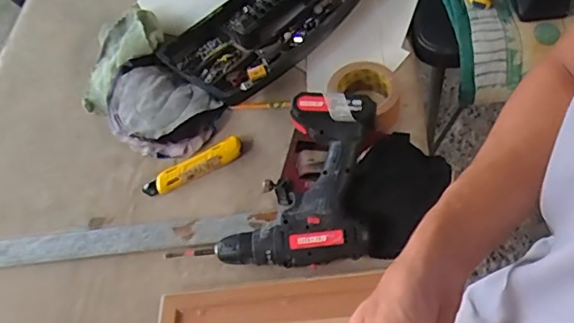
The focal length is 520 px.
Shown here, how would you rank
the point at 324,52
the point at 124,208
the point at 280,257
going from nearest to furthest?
the point at 280,257
the point at 124,208
the point at 324,52

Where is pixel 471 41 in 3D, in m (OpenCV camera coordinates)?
(0.291, -0.190, 0.793)

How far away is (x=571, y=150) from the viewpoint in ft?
0.797

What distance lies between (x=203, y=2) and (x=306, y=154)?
0.453 meters

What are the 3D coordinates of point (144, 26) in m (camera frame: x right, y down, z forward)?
(-0.226, -0.216, 0.853)

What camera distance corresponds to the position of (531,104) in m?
0.384

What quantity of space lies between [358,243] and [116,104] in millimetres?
440

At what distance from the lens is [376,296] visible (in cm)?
33.4

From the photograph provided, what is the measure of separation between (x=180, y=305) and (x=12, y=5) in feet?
7.258

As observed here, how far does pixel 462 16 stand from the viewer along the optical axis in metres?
0.809

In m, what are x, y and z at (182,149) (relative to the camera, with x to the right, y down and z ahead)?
(-0.151, -0.017, 0.781)

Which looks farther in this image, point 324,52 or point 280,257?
point 324,52

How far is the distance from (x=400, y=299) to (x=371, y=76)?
0.501 m

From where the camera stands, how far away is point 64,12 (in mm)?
987

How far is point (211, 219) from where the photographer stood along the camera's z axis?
698 mm

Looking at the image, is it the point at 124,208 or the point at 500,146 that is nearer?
the point at 500,146

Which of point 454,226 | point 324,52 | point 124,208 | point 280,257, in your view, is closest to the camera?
point 454,226

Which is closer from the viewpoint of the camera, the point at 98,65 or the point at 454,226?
the point at 454,226

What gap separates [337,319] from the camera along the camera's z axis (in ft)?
1.939

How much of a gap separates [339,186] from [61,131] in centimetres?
44.9

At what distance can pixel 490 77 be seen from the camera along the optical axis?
79.5 cm

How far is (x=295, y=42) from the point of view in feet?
2.770

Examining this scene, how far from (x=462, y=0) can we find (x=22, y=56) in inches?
29.25
